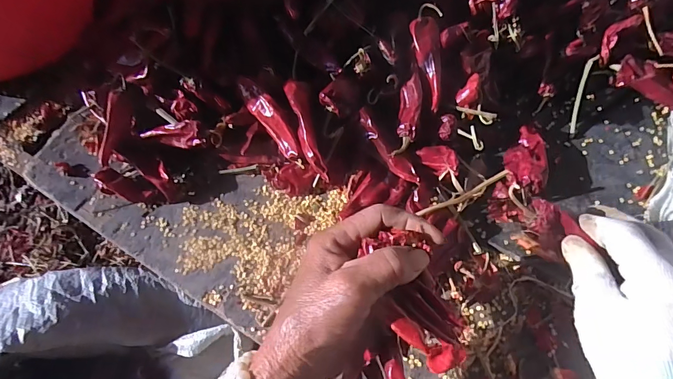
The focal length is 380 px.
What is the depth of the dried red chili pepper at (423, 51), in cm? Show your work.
Endpoints: (430, 3), (431, 111)
Real span ~ 10.9 cm
Apparent span = sqrt((431 - 430)**2 + (111 - 3)**2) = 108 px
Depth = focal length * real span / apparent span = 380 * 10.9 / 108 = 38.4 cm
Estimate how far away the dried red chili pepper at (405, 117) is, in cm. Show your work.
Endpoints: (414, 72), (403, 152)
Real span ~ 7.9 cm
Apparent span = sqrt((414 - 403)**2 + (152 - 72)**2) = 81 px
Depth = focal length * real span / apparent span = 380 * 7.9 / 81 = 37.1 cm
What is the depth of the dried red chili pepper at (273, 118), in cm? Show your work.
Endpoints: (240, 77), (301, 156)
Real span ~ 9.8 cm
Apparent span = sqrt((301 - 240)**2 + (156 - 77)**2) = 100 px
Depth = focal length * real span / apparent span = 380 * 9.8 / 100 = 37.2 cm
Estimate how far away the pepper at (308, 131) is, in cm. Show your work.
Endpoints: (294, 80), (325, 181)
Real span ~ 10.0 cm
Apparent span = sqrt((325 - 294)**2 + (181 - 80)**2) = 106 px
Depth = focal length * real span / apparent span = 380 * 10.0 / 106 = 35.8 cm
